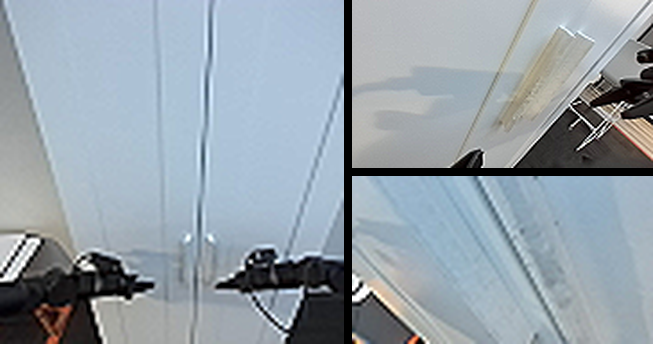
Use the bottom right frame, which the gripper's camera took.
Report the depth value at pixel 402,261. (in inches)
Depth: 13.2 inches.

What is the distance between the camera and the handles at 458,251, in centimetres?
About 20.8 centimetres.

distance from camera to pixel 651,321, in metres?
0.189 metres.

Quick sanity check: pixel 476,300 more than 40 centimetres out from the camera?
No.

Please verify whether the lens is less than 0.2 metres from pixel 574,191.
Yes.

